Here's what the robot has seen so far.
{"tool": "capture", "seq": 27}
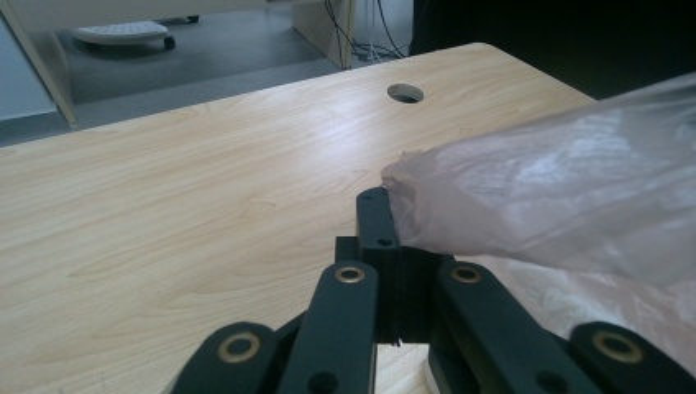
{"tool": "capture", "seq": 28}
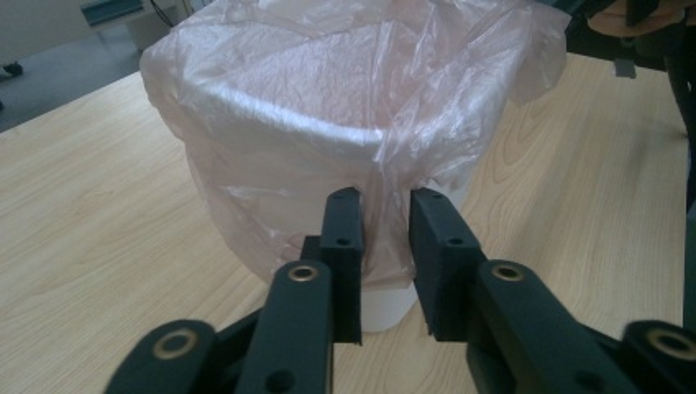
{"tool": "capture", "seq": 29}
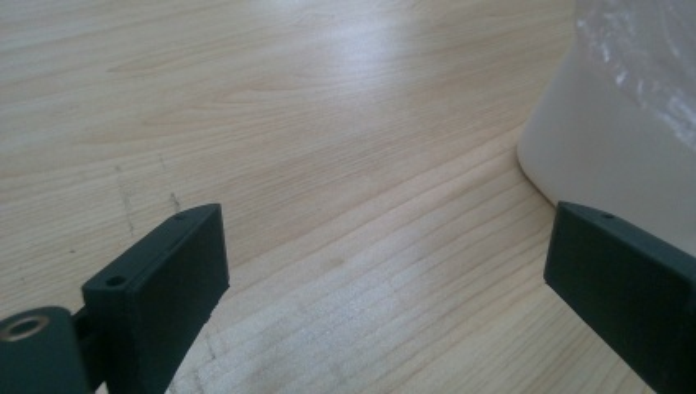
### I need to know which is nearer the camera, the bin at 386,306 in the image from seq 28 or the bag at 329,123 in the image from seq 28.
Out of the bin at 386,306 in the image from seq 28 and the bag at 329,123 in the image from seq 28, closest to the camera is the bag.

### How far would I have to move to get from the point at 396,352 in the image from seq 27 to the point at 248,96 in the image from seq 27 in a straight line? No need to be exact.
The point at 396,352 in the image from seq 27 and the point at 248,96 in the image from seq 27 are 34cm apart.

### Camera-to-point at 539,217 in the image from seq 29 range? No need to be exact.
The distance from the camera to the point at 539,217 in the image from seq 29 is 18cm.

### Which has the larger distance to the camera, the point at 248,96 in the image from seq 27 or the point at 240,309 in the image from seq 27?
Comparing how far the point at 248,96 in the image from seq 27 and the point at 240,309 in the image from seq 27 are from the camera, the farther is the point at 248,96 in the image from seq 27.

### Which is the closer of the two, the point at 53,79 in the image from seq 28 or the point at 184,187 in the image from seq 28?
Comparing the point at 53,79 in the image from seq 28 with the point at 184,187 in the image from seq 28, the nearer to the camera is the point at 184,187 in the image from seq 28.

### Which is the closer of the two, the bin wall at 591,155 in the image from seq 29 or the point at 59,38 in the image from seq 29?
Checking the bin wall at 591,155 in the image from seq 29 against the point at 59,38 in the image from seq 29, the one with less depth is the bin wall at 591,155 in the image from seq 29.

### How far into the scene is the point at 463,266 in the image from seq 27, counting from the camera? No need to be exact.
The distance between the lens and the point at 463,266 in the image from seq 27 is 8cm.

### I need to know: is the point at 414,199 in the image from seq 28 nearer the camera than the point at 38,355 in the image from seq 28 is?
Yes.

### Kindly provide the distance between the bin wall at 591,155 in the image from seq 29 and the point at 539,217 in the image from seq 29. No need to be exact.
The vector from the bin wall at 591,155 in the image from seq 29 to the point at 539,217 in the image from seq 29 has a length of 4cm.

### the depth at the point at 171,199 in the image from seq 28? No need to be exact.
The depth of the point at 171,199 in the image from seq 28 is 30cm.

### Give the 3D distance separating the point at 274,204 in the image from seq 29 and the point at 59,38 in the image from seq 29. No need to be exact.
The actual distance between the point at 274,204 in the image from seq 29 and the point at 59,38 in the image from seq 29 is close to 20cm.

